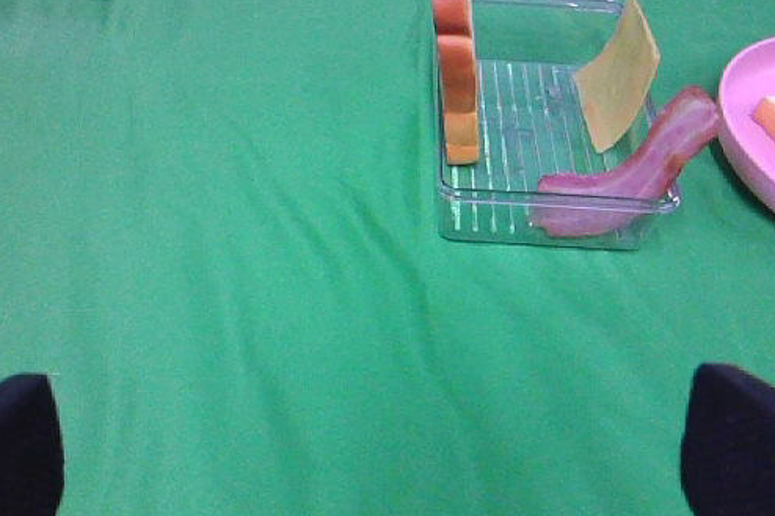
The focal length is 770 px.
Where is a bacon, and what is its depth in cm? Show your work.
Position in the image: (686, 124)
Opposite edges: (541, 228), (719, 115)
Apparent span = sqrt((719 - 541)**2 + (228 - 115)**2) = 211 px
Physical span ~ 11.2 cm
Depth = focal length * physical span / apparent span = 770 * 11.2 / 211 = 40.9 cm
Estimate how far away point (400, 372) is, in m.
0.405
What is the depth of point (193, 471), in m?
0.366
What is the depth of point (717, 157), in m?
0.521
